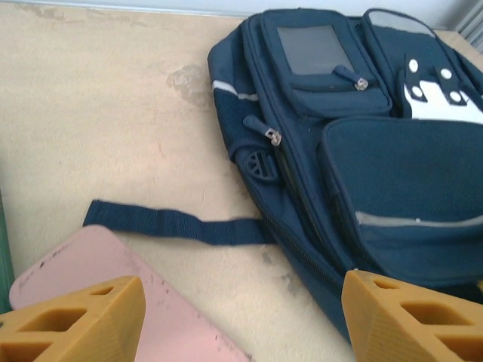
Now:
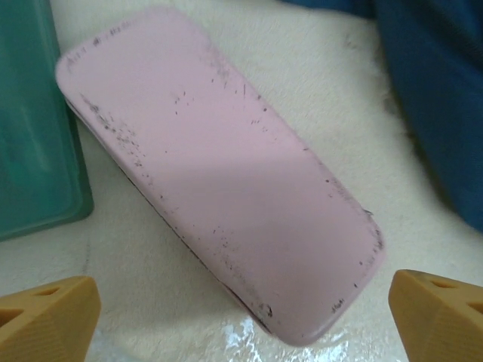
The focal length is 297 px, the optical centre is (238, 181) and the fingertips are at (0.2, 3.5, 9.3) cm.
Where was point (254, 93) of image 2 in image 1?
[159, 279]
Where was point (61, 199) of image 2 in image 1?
out of view
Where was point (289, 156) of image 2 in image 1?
[186, 323]
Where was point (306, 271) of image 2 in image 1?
out of view
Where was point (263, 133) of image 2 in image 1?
[167, 310]
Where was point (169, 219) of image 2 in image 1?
out of view
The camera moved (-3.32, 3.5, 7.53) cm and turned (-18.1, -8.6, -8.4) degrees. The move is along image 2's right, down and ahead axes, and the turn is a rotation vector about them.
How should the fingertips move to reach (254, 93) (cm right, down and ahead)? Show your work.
In image 1: (159, 279)
Lens distortion: small
Corrected for the turn = (159, 279) rotated by (18.1, 8.6, 8.4) degrees = (202, 172)
Parallax in y = 172 - 93 = 79 px
Pixels from centre = 172 - 181 = -9 px
Depth = (focal length * move down - pixels from centre * move ahead) / parallax = (297 * 3.5 - (-9) * 7.53) / 79 = (1039.5 - (-67.77)) / 79 = 1107.27 / 79 = 14.0 cm
Right of the camera = (x - centre x) * depth / focal length = (254 - 238) * 14.0 / 297 = 0.8 cm
Down from the camera = (y - centre y) * depth / focal length = (93 - 181) * 14.0 / 297 = -4.1 cm
Offset = (right, down, depth) - fingertips = (0.8, -4.1, 14.0) - (0.2, 3.5, 9.3) = (0.6, -7.6, 4.7) cm
Between the fingers? no
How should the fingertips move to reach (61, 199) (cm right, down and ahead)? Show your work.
In image 1: out of view, so can't triangulate
Estimated depth: about 12.3 cm
Right of the camera = (x - centre x) * depth / focal length = (61 - 238) * 12.3 / 297 = -7.3 cm
Down from the camera = (y - centre y) * depth / focal length = (199 - 181) * 12.3 / 297 = 0.7 cm
Offset = (right, down, depth) - fingertips = (-7.3, 0.7, 12.3) - (0.2, 3.5, 9.3) = (-7.5, -2.8, 3.0) cm
Between the fingers? no
